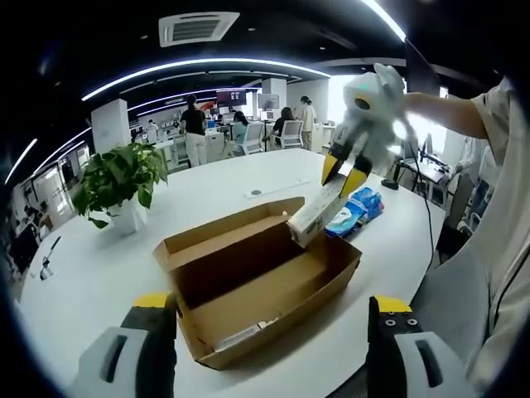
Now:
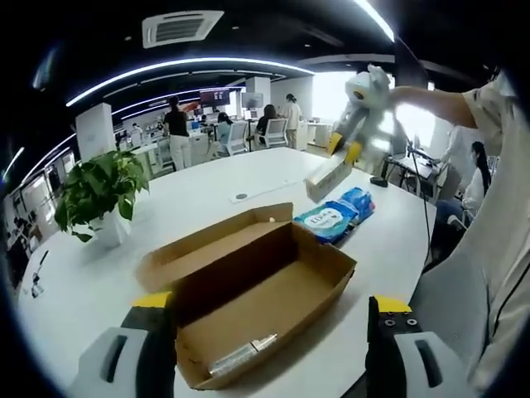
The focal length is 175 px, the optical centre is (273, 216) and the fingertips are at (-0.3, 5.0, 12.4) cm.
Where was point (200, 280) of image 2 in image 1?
[213, 264]
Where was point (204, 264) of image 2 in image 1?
[218, 248]
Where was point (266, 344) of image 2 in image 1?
[272, 325]
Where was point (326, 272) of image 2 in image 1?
[333, 261]
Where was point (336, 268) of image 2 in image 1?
[342, 258]
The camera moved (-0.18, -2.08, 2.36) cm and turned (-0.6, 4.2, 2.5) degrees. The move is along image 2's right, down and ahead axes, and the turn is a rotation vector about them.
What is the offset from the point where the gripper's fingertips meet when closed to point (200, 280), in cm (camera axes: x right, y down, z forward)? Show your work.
Same point in image 1: (213, 264)
Lens distortion: too large to triangulate
Depth by eye ≈ 25.1 cm
Right of the camera ≈ -11.7 cm
Down from the camera ≈ 10.3 cm
Offset = (right, down, depth) - fingertips = (-11.7, 10.3, 25.1) - (-0.3, 5.0, 12.4) = (-11.4, 5.3, 12.7) cm
Would the fingertips close on that exact spot? no
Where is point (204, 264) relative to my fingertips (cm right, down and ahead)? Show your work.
Same point in image 1: (218, 248)
Lens distortion: too large to triangulate
Depth by eye ≈ 25.4 cm
Right of the camera ≈ -10.8 cm
Down from the camera ≈ 7.6 cm
Offset = (right, down, depth) - fingertips = (-10.8, 7.6, 25.4) - (-0.3, 5.0, 12.4) = (-10.5, 2.6, 13.0) cm
Would the fingertips close on that exact spot? no
